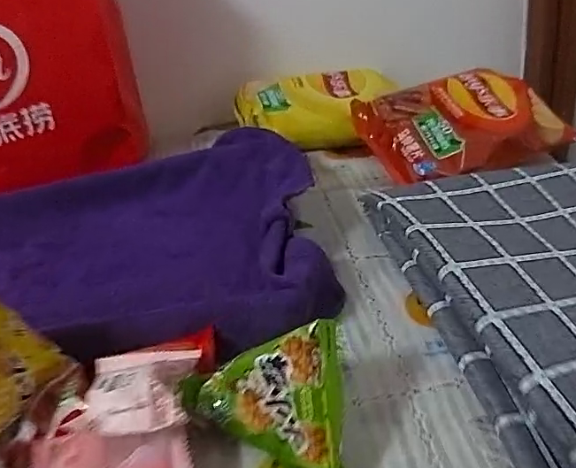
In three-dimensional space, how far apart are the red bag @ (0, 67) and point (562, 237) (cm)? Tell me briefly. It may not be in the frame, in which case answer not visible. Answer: Just about 46.3 cm.
